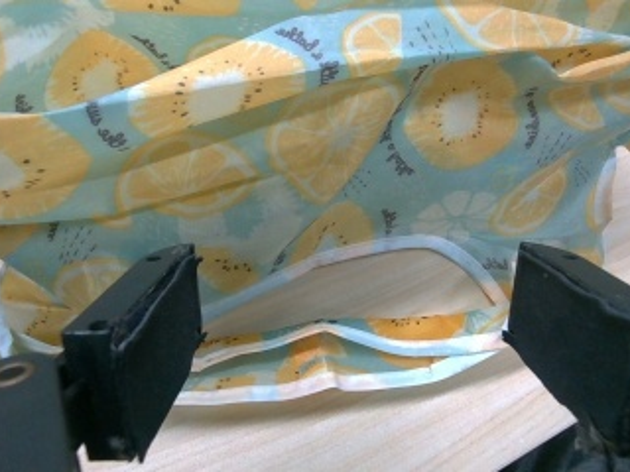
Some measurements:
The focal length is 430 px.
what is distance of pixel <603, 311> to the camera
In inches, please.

about 3 in

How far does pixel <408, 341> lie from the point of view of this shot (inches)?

about 7 in

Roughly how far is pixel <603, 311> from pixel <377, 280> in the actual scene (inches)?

about 5 in

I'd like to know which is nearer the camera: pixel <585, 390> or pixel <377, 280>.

pixel <585, 390>

